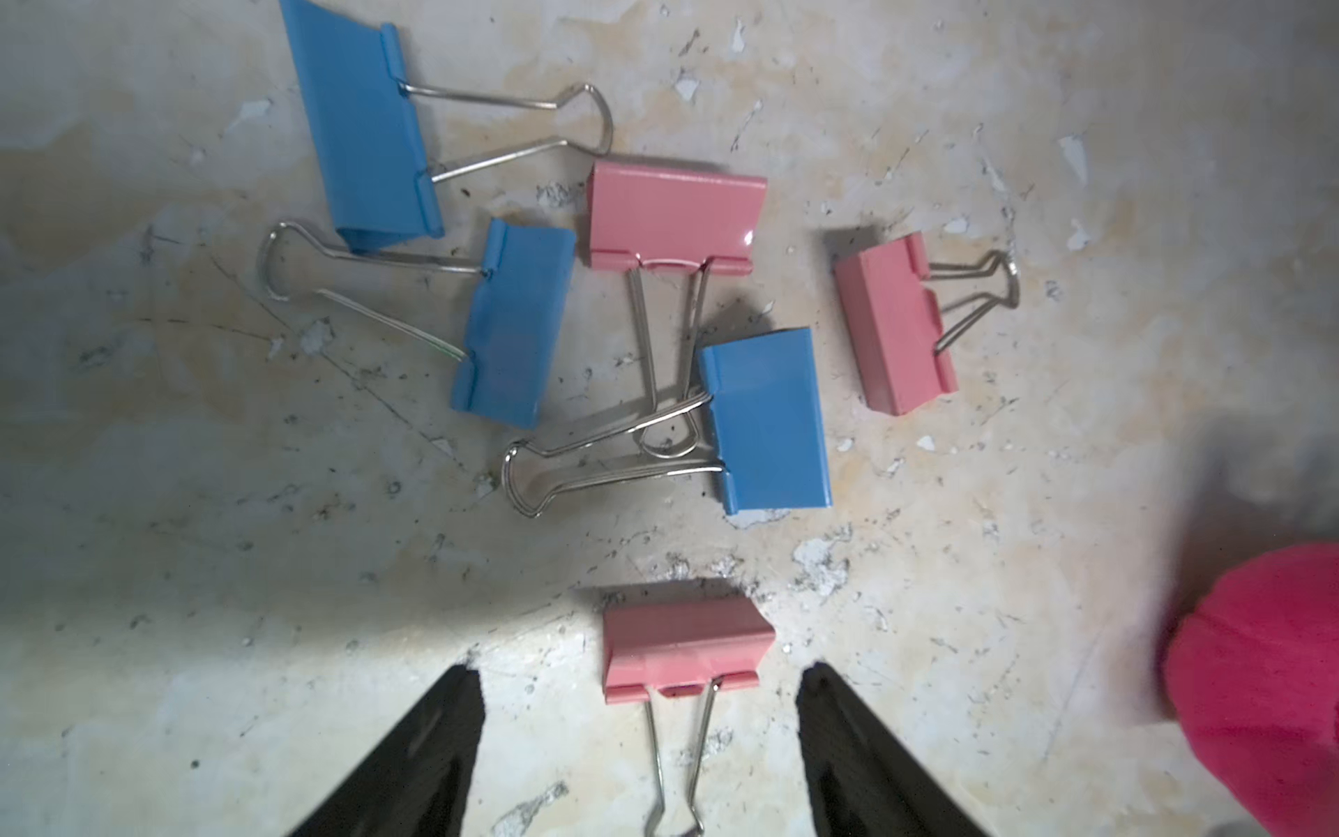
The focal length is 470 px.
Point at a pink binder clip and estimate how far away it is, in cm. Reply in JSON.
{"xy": [899, 338], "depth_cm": 15.2}
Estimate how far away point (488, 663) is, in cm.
14.1
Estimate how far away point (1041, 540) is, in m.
0.190
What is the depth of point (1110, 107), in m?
0.191
